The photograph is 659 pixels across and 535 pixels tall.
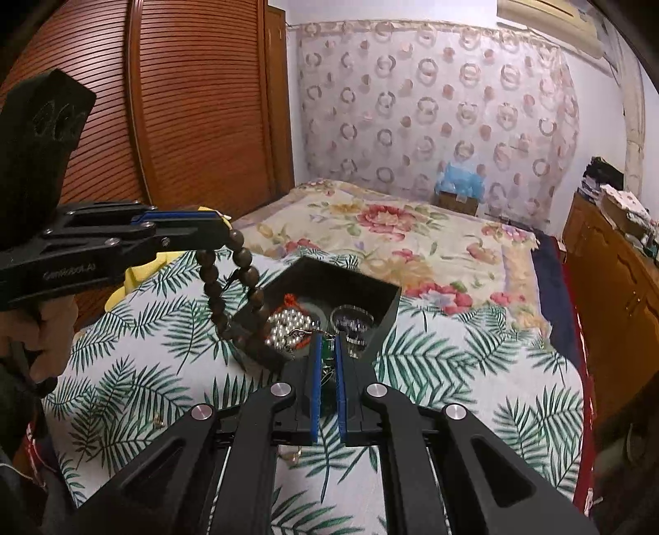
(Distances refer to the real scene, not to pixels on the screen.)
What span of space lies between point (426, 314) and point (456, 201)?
1.58 metres

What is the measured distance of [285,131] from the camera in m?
1.93

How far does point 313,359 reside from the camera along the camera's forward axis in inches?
3.79

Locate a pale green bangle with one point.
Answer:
(317, 307)

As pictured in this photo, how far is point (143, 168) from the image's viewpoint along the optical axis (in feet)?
2.15

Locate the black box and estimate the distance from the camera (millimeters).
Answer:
(383, 325), 231 millimeters

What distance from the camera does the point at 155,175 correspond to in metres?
0.71

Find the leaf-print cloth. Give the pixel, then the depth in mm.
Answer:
[453,371], 230 mm

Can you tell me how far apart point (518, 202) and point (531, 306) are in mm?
1310

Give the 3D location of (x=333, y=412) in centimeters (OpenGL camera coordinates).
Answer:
(0.4, -12.2, -20.7)

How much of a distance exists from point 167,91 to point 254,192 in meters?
0.71

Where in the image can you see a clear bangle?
(352,321)

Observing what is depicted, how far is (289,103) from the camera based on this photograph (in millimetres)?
1815

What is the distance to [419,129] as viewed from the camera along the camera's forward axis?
1603 mm

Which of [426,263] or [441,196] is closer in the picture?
[426,263]

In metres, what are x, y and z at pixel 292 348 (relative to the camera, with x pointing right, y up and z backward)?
(-0.037, -0.073, -0.252)

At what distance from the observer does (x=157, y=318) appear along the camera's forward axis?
30.8cm

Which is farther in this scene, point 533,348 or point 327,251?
point 327,251

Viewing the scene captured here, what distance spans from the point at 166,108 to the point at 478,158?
1.95m

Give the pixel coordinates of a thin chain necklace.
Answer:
[307,331]

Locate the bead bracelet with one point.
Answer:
[231,288]

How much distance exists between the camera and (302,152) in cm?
215.6
